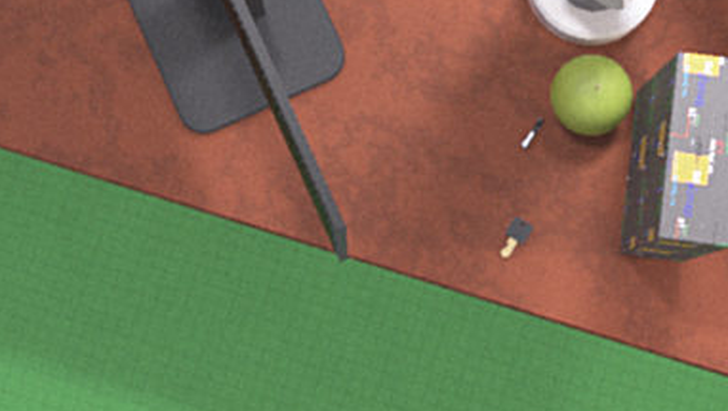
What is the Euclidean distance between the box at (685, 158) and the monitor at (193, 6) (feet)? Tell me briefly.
approx 1.6 feet
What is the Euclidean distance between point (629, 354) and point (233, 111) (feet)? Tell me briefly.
approx 3.6 feet
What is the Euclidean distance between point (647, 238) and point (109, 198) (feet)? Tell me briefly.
approx 4.1 feet
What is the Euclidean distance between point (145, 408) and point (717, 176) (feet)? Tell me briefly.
approx 4.3 feet
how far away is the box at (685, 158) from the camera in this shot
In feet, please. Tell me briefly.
Depth: 4.4 feet.
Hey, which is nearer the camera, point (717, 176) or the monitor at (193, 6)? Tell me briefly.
Point (717, 176), by the look of it.
